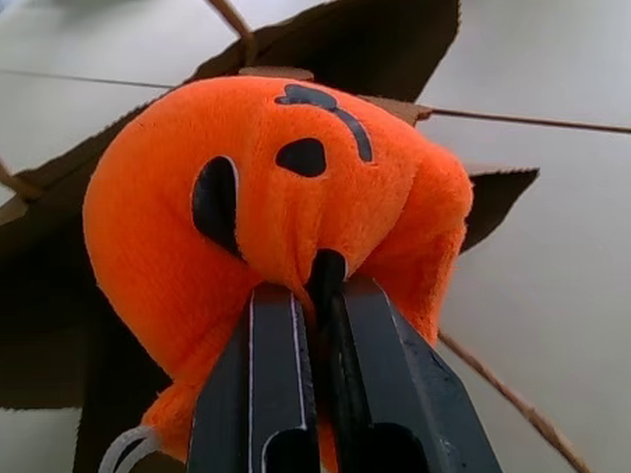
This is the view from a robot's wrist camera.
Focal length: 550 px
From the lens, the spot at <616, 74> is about 29.4 centimeters away.
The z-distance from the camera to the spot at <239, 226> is 9.3 centimeters.
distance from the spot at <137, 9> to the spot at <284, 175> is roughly 52.1 centimeters
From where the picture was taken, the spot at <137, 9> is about 53.1 centimeters away.
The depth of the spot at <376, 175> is 9.3 centimeters.
